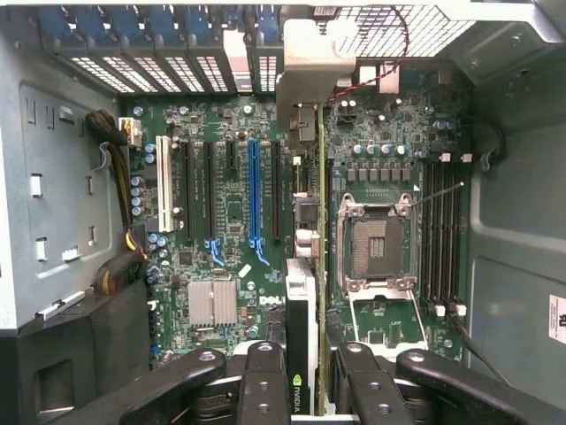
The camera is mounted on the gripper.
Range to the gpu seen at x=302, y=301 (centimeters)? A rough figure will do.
Roughly 13 centimeters from the viewpoint.

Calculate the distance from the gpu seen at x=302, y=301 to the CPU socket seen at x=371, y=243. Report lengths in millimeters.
Best guess: 222 millimeters.

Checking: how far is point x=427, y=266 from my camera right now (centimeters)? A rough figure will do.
About 34 centimeters from the camera.

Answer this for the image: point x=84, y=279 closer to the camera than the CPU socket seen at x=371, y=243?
Yes

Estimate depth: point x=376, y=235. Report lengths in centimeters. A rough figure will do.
Roughly 33 centimeters.

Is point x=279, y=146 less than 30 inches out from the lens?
Yes

